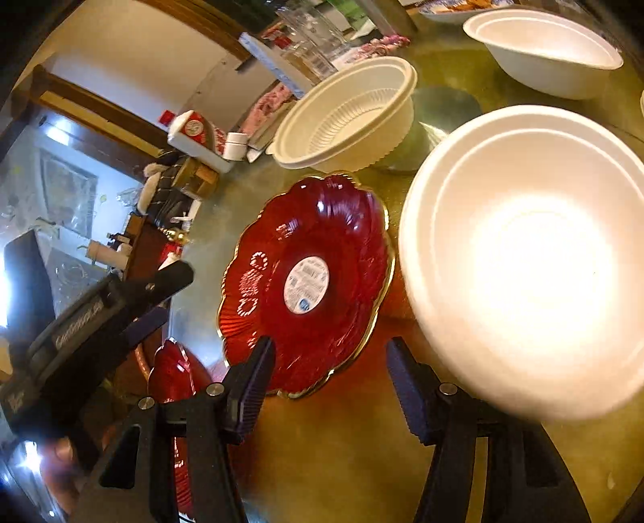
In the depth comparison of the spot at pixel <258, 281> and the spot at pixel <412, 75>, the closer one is the spot at pixel <412, 75>.
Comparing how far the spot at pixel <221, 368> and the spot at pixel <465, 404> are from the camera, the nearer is the spot at pixel <465, 404>.
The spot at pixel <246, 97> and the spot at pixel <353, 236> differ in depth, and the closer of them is the spot at pixel <353, 236>.
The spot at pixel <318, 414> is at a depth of 17.7 cm.
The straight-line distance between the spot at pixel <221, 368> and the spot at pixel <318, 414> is 15.4 cm.
